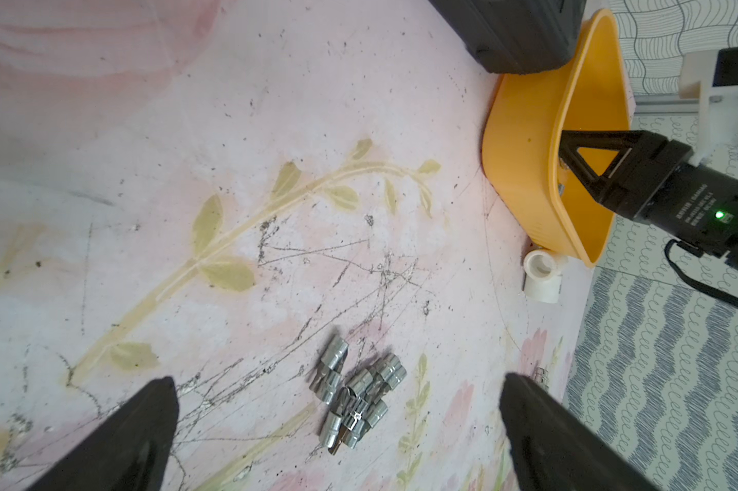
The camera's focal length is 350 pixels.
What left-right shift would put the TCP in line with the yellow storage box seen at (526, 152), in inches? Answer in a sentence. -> Taken left-right from the claw, the yellow storage box seen at (526, 152) is located 6 in right.
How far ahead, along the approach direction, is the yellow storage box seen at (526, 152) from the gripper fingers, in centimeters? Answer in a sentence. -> Moving straight along its axis, the tool tip reaches the level of the yellow storage box seen at (526, 152) after 20 cm.
